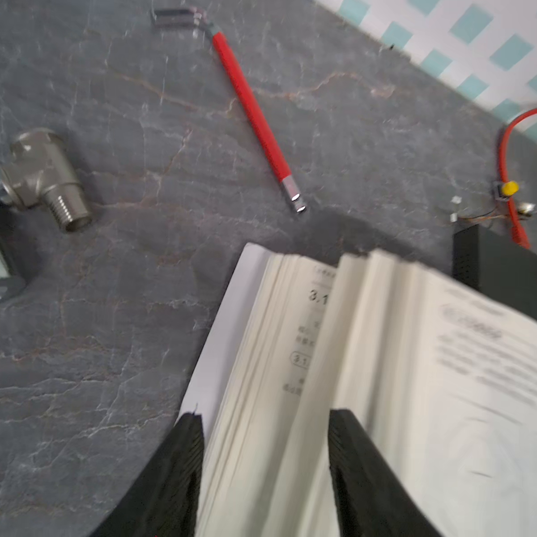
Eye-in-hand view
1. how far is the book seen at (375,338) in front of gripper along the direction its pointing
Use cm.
6.7cm
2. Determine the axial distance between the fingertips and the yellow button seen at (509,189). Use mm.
244mm
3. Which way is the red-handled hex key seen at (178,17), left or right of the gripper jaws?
left
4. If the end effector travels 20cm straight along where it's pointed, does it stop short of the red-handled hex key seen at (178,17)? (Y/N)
Y
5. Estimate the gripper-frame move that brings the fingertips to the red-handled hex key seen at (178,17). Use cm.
left 6.8cm, up 14.3cm, forward 24.2cm
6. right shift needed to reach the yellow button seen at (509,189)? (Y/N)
Y
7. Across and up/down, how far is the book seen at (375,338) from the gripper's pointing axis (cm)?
right 6.2cm, down 2.2cm
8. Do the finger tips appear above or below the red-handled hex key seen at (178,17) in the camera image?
below
